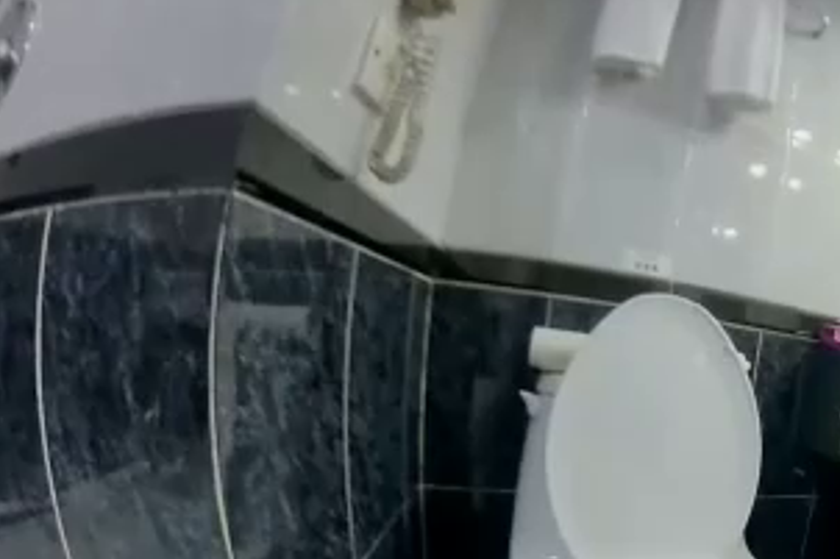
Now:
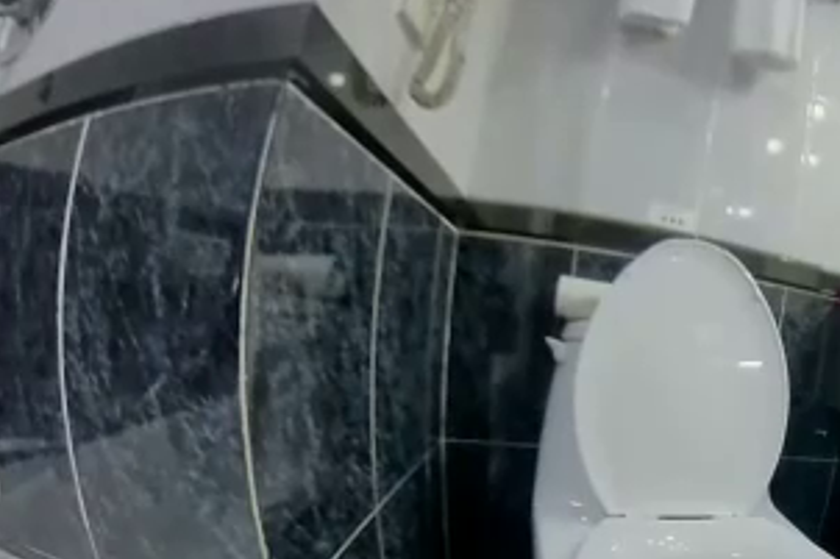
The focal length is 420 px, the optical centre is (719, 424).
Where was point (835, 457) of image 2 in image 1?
[813, 494]
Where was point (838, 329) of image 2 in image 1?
[814, 371]
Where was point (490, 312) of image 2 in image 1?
[467, 362]
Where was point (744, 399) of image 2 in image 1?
[716, 451]
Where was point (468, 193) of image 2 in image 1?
[442, 242]
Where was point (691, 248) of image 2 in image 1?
[663, 303]
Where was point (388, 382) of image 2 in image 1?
[362, 447]
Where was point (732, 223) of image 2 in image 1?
[709, 265]
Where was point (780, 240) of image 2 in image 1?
[757, 282]
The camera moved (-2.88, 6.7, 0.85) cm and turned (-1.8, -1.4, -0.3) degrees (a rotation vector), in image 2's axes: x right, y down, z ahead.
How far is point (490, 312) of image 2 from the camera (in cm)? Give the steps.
In image 1: (467, 362)
Lens distortion: too large to triangulate
Depth: about 73.3 cm
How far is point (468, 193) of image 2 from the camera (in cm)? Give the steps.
In image 1: (442, 242)
Lens distortion: too large to triangulate
Depth: about 66.3 cm
